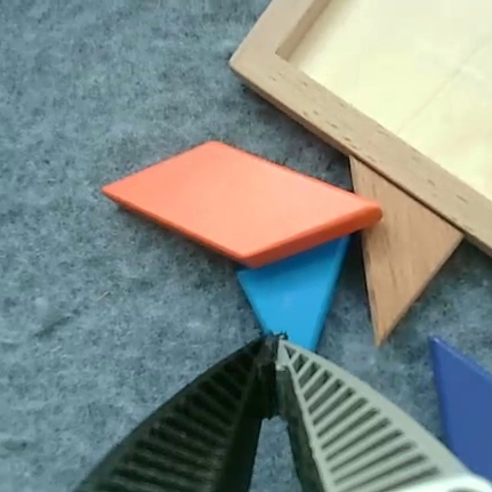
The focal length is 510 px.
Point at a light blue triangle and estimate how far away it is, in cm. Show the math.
Location: (295, 291)
Edges: (247, 268), (332, 294)
Span in the image = √((332 − 247)² + (294 − 268)²) = 89 px
True span ≈ 2.2 cm
Depth = focal length × true span / span in the image = 510 × 2.2 / 89 = 12.6 cm
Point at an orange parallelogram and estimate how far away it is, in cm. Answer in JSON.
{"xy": [239, 200], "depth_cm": 12.2}
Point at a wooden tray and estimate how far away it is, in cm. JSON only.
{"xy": [396, 153], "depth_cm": 12.2}
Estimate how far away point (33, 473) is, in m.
0.141
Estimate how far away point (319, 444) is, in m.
0.087
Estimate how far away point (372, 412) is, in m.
0.093
